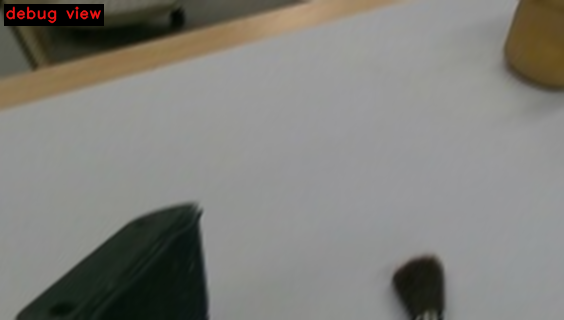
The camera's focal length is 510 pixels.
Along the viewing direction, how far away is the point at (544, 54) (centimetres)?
In camera coordinates, the point at (544, 54) has a depth of 33.9cm.
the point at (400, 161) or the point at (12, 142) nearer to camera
Of the point at (400, 161) and the point at (12, 142), nearest the camera position is the point at (400, 161).
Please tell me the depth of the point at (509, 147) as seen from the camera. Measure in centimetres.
The scene depth at the point at (509, 147) is 30.7cm.
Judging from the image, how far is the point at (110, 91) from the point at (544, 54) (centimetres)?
The distance separating the point at (110, 91) and the point at (544, 54) is roughly 32.2cm.
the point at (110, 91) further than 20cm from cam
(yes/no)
yes
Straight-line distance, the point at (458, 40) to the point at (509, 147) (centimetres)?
The 3D distance between the point at (458, 40) and the point at (509, 147) comes to 14.9cm.
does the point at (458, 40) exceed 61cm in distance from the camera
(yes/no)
no
